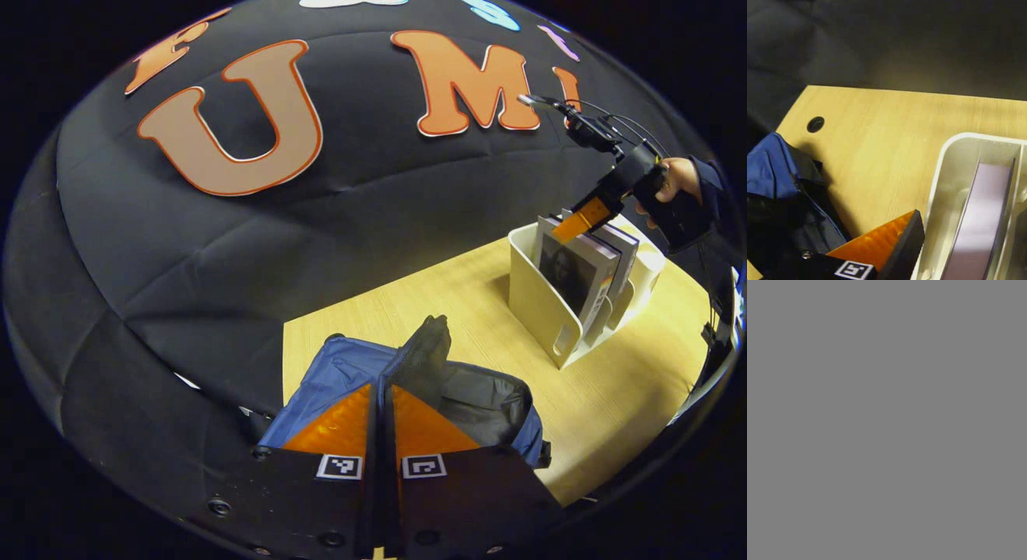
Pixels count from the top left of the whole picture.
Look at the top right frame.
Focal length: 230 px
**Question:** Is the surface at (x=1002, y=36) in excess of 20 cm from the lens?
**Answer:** Yes.

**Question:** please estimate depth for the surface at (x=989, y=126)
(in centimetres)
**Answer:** Somewhere near 41.3 cm.

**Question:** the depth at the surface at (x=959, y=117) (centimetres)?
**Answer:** That's 44.7 cm.

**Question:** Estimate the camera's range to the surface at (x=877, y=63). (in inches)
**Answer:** Maybe 17.6 in.

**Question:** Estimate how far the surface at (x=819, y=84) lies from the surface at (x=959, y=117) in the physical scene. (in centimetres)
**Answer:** Best guess: 44.0 cm.

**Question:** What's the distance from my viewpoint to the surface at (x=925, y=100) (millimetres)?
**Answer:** Its depth is about 501 mm.

